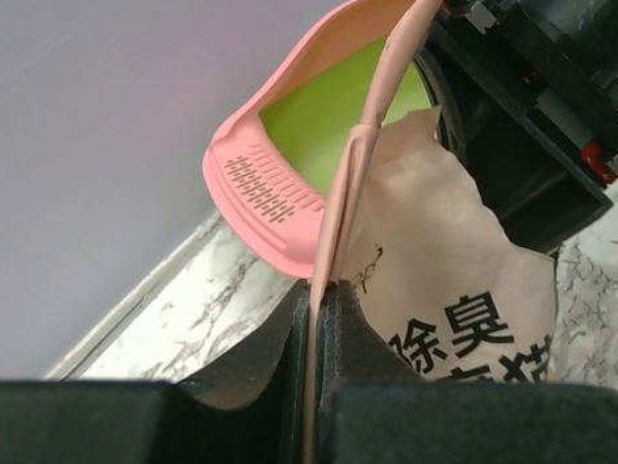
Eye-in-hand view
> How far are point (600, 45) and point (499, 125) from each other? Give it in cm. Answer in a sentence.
Taking depth into account, point (600, 45) and point (499, 125) are 4.5 centimeters apart.
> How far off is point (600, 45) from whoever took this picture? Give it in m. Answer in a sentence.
Point (600, 45) lies at roughly 0.179 meters from the camera.
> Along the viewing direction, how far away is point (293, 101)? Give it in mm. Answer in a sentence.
Relative to the camera, point (293, 101) sits at a depth of 575 millimeters.
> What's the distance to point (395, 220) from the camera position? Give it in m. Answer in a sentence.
Point (395, 220) appears at a camera distance of 0.175 meters.
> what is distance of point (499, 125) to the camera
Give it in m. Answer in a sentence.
Point (499, 125) is at a depth of 0.194 meters.
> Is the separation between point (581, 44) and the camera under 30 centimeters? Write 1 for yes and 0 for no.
1
